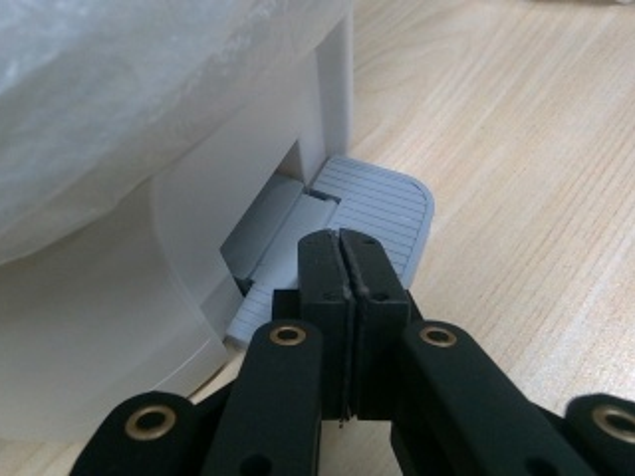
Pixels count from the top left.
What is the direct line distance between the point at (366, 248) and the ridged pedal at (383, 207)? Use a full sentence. The vector from the point at (366, 248) to the ridged pedal at (383, 207) has a length of 0.040 m.
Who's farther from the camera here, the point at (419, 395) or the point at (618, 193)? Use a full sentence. Comparing the point at (419, 395) with the point at (618, 193), the object at greater depth is the point at (618, 193).
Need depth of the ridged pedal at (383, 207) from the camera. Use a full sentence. In this image, the depth of the ridged pedal at (383, 207) is roughly 0.129 m.
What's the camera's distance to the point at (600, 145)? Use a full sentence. The z-distance from the camera to the point at (600, 145) is 0.148 m.
